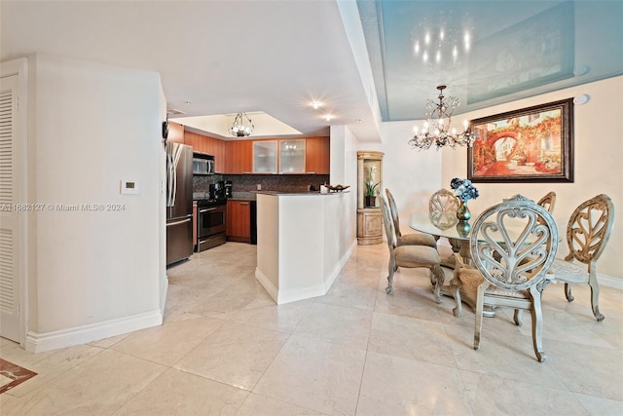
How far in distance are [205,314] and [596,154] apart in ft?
16.4

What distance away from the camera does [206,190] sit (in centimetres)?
566

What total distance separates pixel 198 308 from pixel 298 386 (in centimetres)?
144

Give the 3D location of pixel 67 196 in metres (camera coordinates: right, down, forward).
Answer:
(-1.82, -0.09, 1.92)

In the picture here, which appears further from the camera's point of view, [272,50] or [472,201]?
[472,201]

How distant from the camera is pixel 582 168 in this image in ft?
11.2

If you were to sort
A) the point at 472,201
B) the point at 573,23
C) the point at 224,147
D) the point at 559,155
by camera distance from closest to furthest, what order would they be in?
the point at 573,23, the point at 559,155, the point at 472,201, the point at 224,147

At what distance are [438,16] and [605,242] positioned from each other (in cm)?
237

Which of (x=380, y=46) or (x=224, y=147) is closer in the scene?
(x=380, y=46)

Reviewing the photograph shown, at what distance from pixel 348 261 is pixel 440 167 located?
287 cm

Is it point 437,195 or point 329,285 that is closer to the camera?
point 329,285

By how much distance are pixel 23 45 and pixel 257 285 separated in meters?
2.76

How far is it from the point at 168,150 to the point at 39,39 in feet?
6.07

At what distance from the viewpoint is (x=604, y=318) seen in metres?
2.36

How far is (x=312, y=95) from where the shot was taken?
8.89 ft

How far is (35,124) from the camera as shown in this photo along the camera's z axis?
1.83 metres

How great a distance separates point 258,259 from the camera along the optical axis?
3.35m

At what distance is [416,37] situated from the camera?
2414mm

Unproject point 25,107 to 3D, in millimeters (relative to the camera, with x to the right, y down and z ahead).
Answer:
(-2035, -714, 1836)

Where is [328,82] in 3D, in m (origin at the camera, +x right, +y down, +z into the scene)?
(0.16, -1.15, 2.35)

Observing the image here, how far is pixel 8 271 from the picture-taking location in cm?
195

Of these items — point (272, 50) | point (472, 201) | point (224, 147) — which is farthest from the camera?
point (224, 147)

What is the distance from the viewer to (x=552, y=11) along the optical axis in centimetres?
206
